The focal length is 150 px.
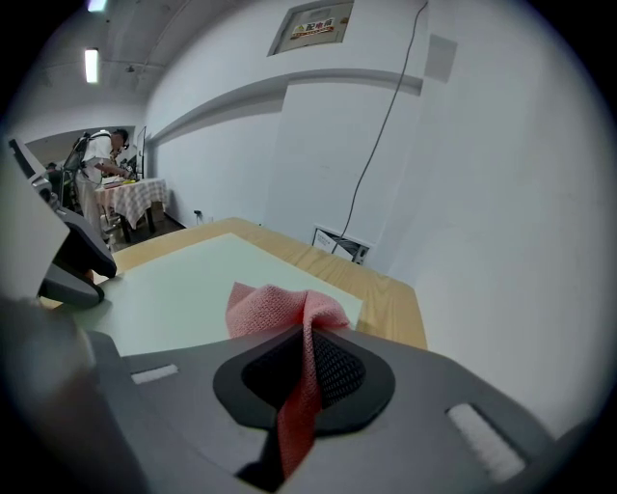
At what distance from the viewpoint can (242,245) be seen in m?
0.213

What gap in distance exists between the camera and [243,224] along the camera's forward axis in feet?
1.489

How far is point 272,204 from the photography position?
0.833 meters

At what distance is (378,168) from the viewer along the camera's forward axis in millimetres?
532

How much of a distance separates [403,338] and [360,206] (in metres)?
0.565

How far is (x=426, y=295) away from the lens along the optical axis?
23.9 centimetres

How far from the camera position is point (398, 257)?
54.1 centimetres

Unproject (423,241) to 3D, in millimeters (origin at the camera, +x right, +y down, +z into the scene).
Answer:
(327, -26, 349)

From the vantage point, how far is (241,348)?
2.60 inches

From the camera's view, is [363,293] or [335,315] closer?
[335,315]

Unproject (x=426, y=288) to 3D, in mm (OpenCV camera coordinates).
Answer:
(247, 78, 250)

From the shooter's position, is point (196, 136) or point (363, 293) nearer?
point (363, 293)

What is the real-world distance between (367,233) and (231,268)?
621 millimetres

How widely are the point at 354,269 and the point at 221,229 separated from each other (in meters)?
0.385

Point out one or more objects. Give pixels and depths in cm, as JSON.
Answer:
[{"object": "cloth", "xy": [274, 301], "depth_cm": 11.3}]

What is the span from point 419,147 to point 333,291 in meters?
0.644

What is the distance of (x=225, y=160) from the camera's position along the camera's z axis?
3.364 feet

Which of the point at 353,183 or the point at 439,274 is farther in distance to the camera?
the point at 353,183
